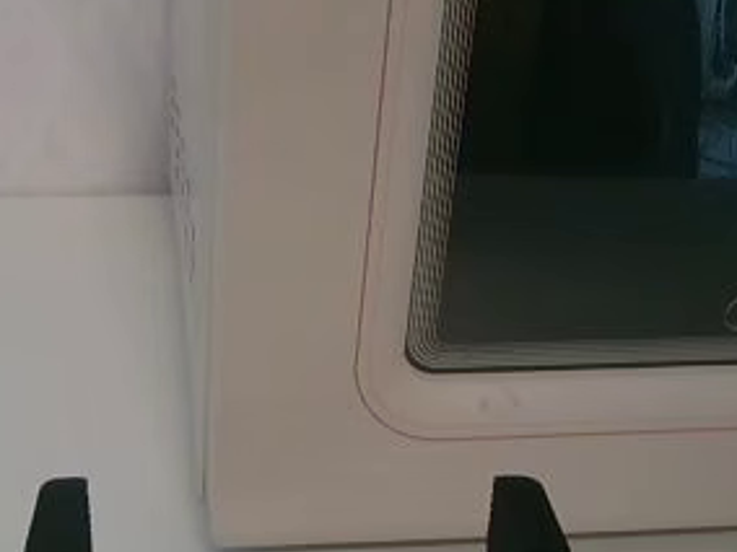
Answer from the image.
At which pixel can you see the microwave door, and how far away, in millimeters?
column 613, row 120, 277 millimetres
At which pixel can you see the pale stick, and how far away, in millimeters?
Not in view
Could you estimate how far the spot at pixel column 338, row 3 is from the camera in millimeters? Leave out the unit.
236
